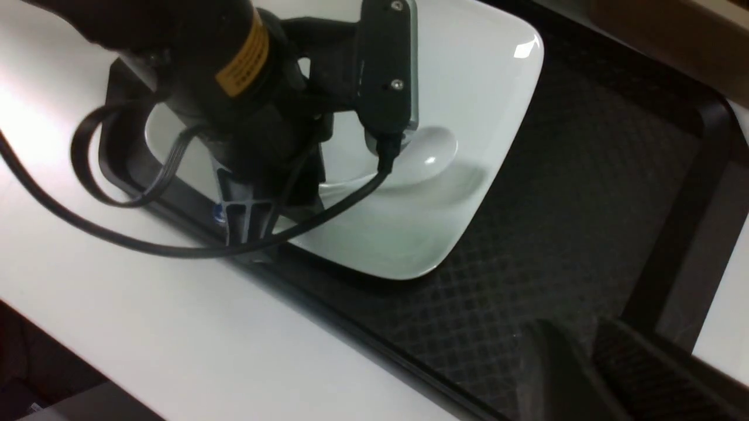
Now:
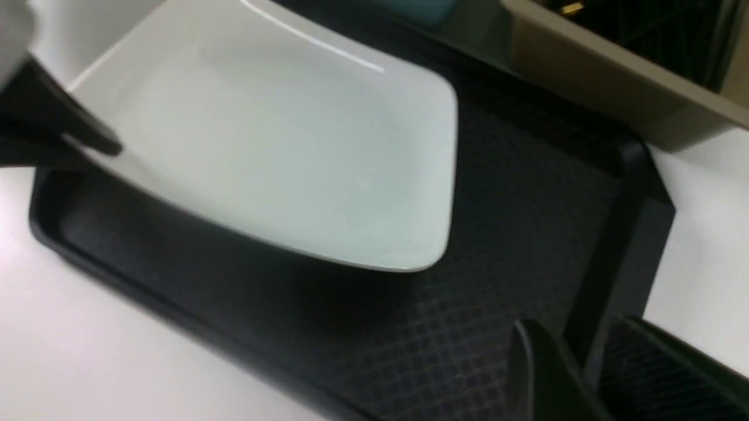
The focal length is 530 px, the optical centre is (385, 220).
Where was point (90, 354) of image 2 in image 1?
[155, 290]
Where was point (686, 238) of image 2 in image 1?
out of view
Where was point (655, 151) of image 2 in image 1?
[742, 113]
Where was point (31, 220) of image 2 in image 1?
[101, 159]
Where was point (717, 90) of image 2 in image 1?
out of view
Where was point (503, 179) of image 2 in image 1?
[572, 137]
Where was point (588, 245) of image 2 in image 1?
[660, 211]
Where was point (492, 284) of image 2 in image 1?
[555, 245]
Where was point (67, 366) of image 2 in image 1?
[133, 300]
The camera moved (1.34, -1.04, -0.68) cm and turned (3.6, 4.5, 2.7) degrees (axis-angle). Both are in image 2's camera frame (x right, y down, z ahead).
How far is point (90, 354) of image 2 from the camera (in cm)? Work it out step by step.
Same point in image 1: (155, 290)
Lens distortion: small
With the camera's turn undone = (155, 290) rotated by (-3.6, -4.5, -2.7) degrees = (105, 340)
Disparity in x = 105 - 90 = 15 px
Pixels from centre = 105 - 385 = -280 px
Depth = (focal length · move right - pixels from centre · move ahead) / disparity = (530 · 1.34 - (-280) · (-0.68)) / 15 = (710.2 - 190.4) / 15 = 519.8 / 15 = 34.7 cm
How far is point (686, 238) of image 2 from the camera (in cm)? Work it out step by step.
Same point in image 1: out of view, so can't triangulate
Depth ≈ 43.0 cm
